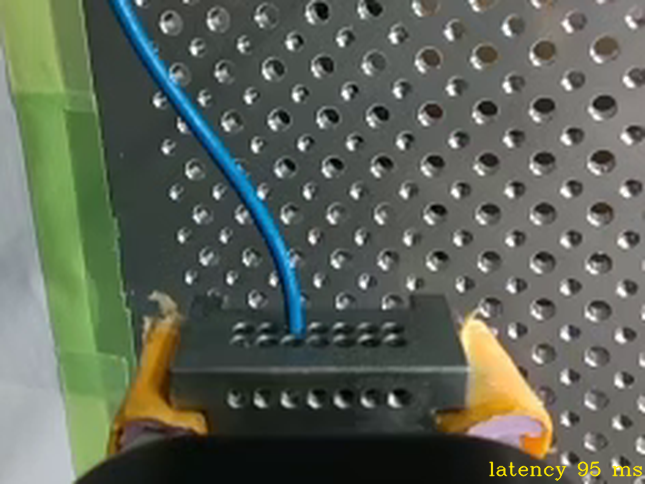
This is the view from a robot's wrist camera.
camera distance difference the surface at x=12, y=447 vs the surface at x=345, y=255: 4 inches
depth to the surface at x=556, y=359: 13 inches
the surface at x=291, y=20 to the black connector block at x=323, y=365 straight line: 9 inches
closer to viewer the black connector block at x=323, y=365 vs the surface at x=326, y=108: the black connector block at x=323, y=365
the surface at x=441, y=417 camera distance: 4 inches
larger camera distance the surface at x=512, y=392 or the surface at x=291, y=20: the surface at x=291, y=20
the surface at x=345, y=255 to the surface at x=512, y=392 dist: 9 inches
